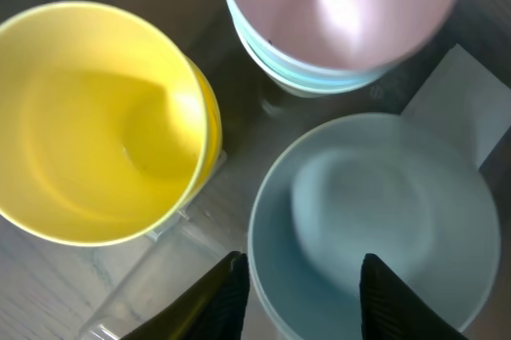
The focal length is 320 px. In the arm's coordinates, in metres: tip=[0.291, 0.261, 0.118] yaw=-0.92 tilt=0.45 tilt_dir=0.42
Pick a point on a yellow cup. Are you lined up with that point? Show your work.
Yellow cup: at (106, 120)
Where the gripper would land: (282, 218)
Offset right in the image ≈ -0.092 m
Offset up in the image ≈ 0.056 m
Image right, in the arm's axes = (cos(yaw), sin(yaw)) = (cos(-0.92), sin(-0.92)) = (0.606, -0.796)
Image up, in the arm's axes = (-sin(yaw), cos(yaw)) = (0.796, 0.606)
Move = offset right · image right + offset up · image up = -0.092 · (0.606, -0.796) + 0.056 · (0.796, 0.606) = (-0.011, 0.107) m
Target = tip + move = (0.291, 0.261) + (-0.011, 0.107) = (0.280, 0.368) m
Distance to move = √((-0.011)² + 0.107²) = 0.108 m
Lined up (within 0.02 m)? 0.108 ≥ 0.02, so no
